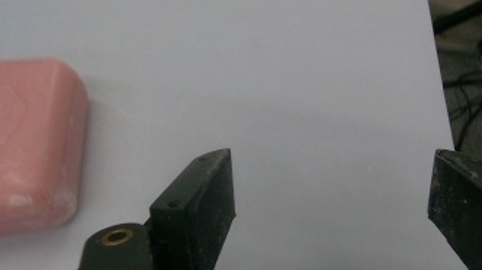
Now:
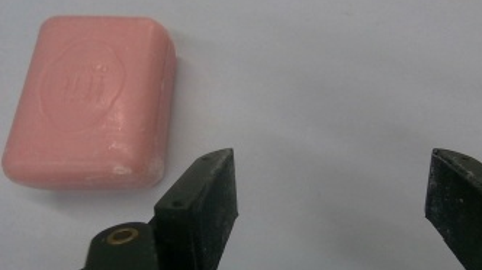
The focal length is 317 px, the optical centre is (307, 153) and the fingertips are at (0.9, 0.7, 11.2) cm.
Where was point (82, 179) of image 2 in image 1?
out of view
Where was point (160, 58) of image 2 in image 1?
[68, 94]
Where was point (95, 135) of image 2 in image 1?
out of view
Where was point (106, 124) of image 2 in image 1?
[1, 156]
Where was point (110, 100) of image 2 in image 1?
[7, 133]
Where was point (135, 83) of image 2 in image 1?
[38, 115]
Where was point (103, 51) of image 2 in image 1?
[0, 90]
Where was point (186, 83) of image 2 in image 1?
[101, 121]
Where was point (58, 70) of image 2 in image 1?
out of view
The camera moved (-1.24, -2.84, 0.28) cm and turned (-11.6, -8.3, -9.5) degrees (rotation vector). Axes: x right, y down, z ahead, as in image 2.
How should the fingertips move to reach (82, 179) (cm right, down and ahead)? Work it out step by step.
Match in image 1: out of view, so can't triangulate
Depth by eye ≈ 11.8 cm
Right of the camera = (x - centre x) * depth / focal length = (82 - 307) * 11.8 / 317 = -8.4 cm
Down from the camera = (y - centre y) * depth / focal length = (179 - 153) * 11.8 / 317 = 1.0 cm
Offset = (right, down, depth) - fingertips = (-8.4, 1.0, 11.8) - (0.9, 0.7, 11.2) = (-9.3, 0.3, 0.6) cm
Between the fingers? no
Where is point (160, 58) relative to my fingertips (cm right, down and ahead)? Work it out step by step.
Match in image 1: (68, 94)
Lens distortion: small
Corrected for the turn = (68, 94) rotated by (11.6, 8.3, 9.5) degrees = (137, -2)
Shift in y = -2 - 58 = -60 px
Pixels from centre = -2 - 153 = -155 px
Depth = (focal length * move down - pixels from centre * move ahead) / shift = (317 * (-2.84) - (-155) * 0.28) / (-60) = (-900.28 - (-43.4)) / (-60) = -856.88 / (-60) = 14.3 cm
Right of the camera = (x - centre x) * depth / focal length = (160 - 307) * 14.3 / 317 = -6.6 cm
Down from the camera = (y - centre y) * depth / focal length = (58 - 153) * 14.3 / 317 = -4.3 cm
Offset = (right, down, depth) - fingertips = (-6.6, -4.3, 14.3) - (0.9, 0.7, 11.2) = (-7.5, -5.0, 3.1) cm
Between the fingers? no
